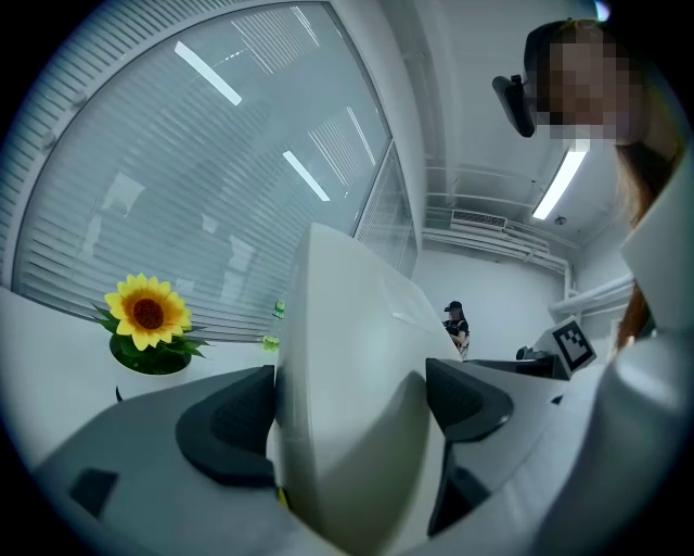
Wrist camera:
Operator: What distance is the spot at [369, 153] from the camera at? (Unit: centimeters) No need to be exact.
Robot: 87 centimeters.
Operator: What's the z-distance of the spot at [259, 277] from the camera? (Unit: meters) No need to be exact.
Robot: Roughly 0.50 meters.
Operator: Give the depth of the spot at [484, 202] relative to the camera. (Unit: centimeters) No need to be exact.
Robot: Looks like 217 centimeters.
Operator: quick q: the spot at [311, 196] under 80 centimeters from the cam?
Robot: Yep.
